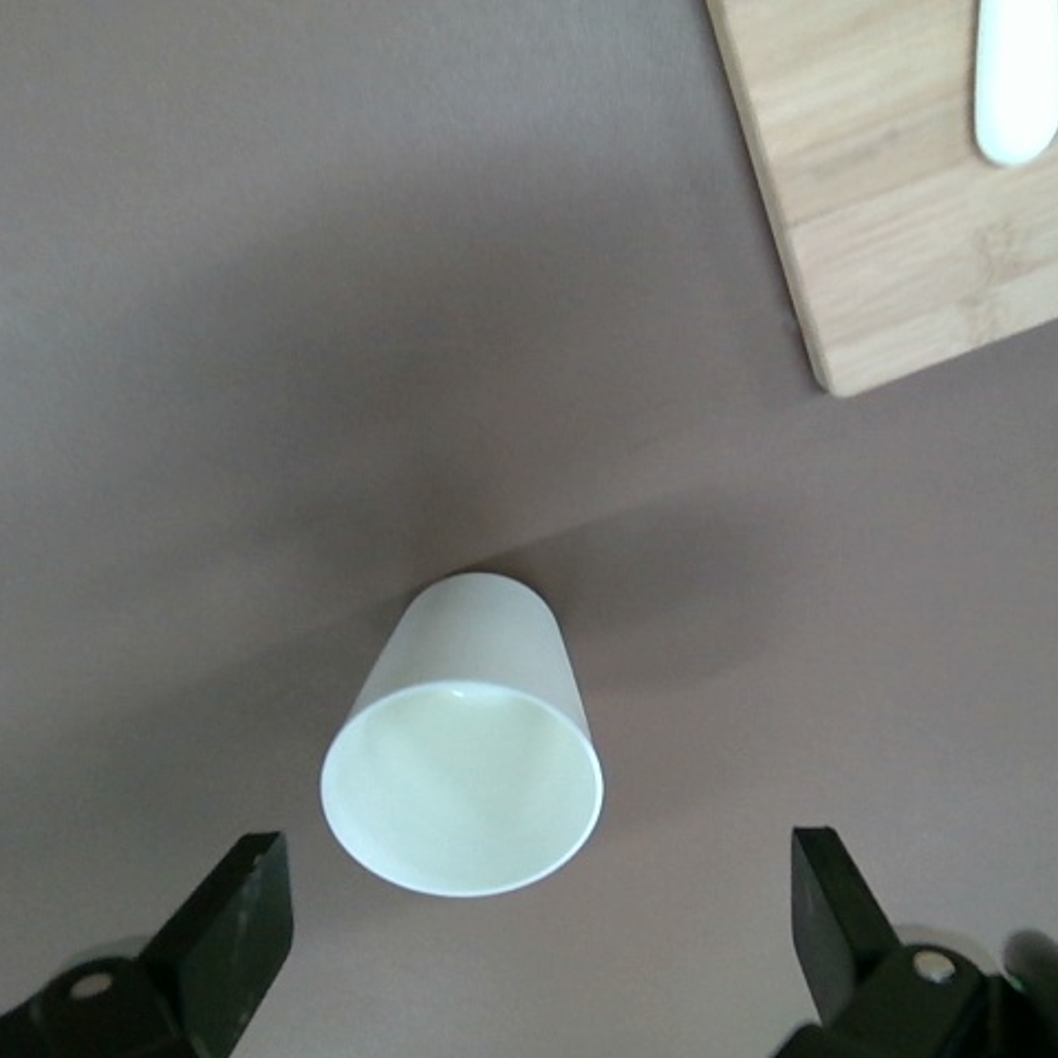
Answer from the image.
<question>The wooden cutting board near (926, 252) is where the white cup has to end up. Which way does it move, left or right?</question>
<answer>right</answer>
<question>Does the white cup measure narrower than 2 inches? Write 1 for yes and 0 for no.</question>
<answer>0</answer>
<question>If the robot picked up the white cup, which way would it have to carry it in the image to reach the wooden cutting board near (926, 252), down or up?</question>
<answer>up</answer>
